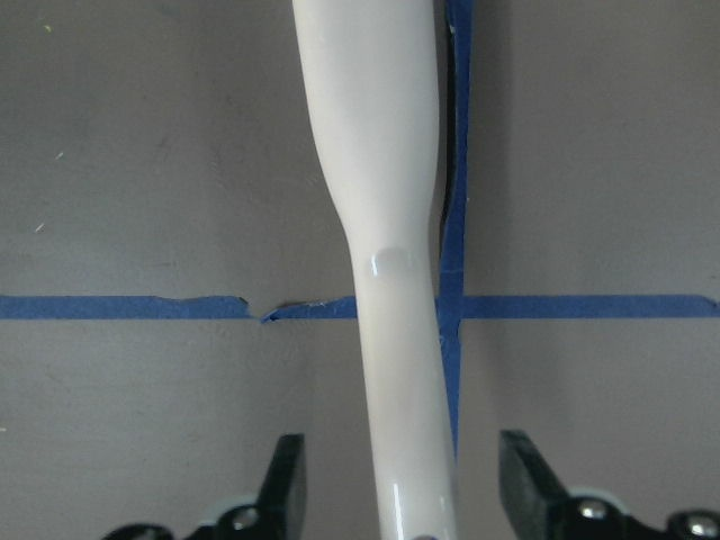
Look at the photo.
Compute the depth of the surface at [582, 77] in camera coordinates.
7.6 in.
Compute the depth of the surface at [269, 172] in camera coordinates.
8.0 in.
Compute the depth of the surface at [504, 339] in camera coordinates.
8.5 in.
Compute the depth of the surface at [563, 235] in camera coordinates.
8.1 in.
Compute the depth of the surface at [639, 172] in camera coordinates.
7.9 in.
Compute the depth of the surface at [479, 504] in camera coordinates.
9.2 in.
